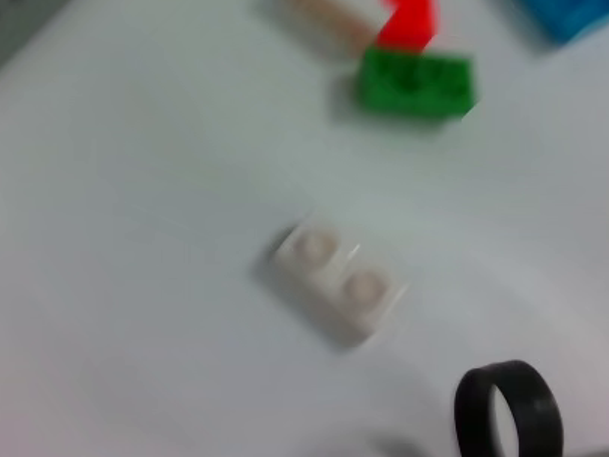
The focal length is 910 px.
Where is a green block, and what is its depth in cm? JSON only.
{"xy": [433, 86], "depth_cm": 26.1}
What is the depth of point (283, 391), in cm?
22.4
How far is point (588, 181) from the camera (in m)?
0.273
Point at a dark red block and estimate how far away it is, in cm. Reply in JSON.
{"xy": [412, 26], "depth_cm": 26.9}
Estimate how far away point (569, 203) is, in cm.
26.7
